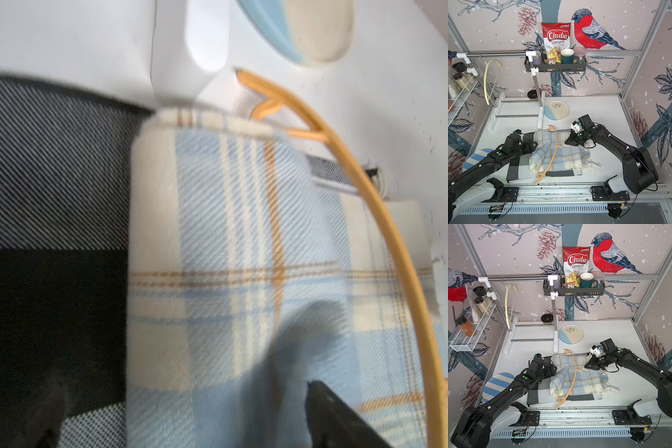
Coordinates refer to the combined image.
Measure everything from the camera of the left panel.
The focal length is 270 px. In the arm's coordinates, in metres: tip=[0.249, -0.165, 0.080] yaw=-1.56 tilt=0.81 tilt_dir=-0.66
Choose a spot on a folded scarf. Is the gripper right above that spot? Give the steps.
Folded scarf: pixel (224, 252)
Where the gripper would land: (163, 375)
Offset right in the picture: about 0.026 m
Offset up in the picture: about 0.047 m
Picture right, in the arm's axes = (cos(yaw), sin(yaw)) = (cos(-1.56), sin(-1.56)) = (0.011, -1.000)
Picture up, in the arm's axes = (-sin(yaw), cos(yaw)) = (1.000, 0.011)
Move = offset right * picture right + offset up * picture up = 0.026 * (0.011, -1.000) + 0.047 * (1.000, 0.011) = (0.047, -0.025) m
New position = tip + move = (0.249, -0.165) + (0.047, -0.025) = (0.296, -0.190) m
Length of the move = sqrt(0.047^2 + (-0.025)^2) = 0.053 m
Lined up (within 0.02 m)? 0.053 >= 0.02, so no
